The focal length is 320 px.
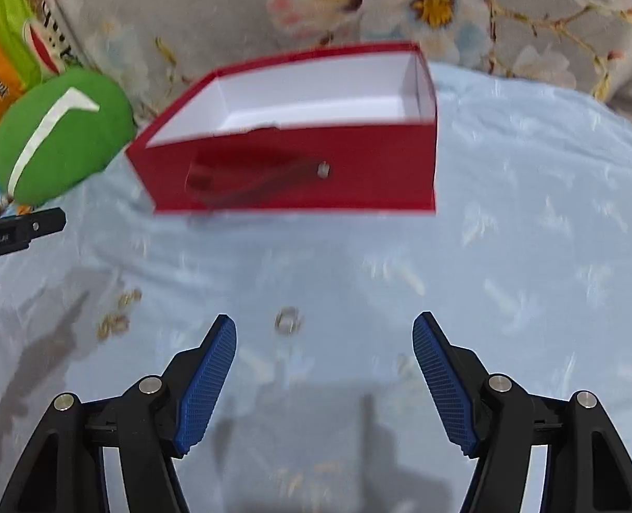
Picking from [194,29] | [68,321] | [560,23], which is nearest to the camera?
[68,321]

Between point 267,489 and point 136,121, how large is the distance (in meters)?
0.755

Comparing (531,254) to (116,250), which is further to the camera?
(116,250)

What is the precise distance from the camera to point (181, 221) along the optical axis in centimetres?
33.5

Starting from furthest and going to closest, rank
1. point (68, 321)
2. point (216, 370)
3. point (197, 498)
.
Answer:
point (68, 321), point (197, 498), point (216, 370)

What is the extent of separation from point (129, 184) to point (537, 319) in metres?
0.536

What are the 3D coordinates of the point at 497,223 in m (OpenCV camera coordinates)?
(0.163, -0.028, 0.256)

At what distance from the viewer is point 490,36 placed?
37.4 centimetres

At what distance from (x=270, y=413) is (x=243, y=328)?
69 mm

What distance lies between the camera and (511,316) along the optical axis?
0.190 metres

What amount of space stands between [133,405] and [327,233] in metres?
0.233

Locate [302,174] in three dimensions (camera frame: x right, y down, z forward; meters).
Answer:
(-0.012, -0.071, 0.275)

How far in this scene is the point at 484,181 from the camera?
30.2cm

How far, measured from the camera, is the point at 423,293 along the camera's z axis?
0.221 meters

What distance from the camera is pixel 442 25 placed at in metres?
0.375

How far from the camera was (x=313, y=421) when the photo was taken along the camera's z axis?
16.8 centimetres

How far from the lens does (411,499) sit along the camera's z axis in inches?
4.90

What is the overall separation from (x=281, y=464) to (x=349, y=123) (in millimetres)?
236

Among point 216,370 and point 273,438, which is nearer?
point 216,370

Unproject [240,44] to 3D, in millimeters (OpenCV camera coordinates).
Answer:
(-135, -364, 460)

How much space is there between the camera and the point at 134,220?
0.361 meters

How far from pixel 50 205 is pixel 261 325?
0.569 metres

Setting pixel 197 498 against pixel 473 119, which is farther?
pixel 473 119
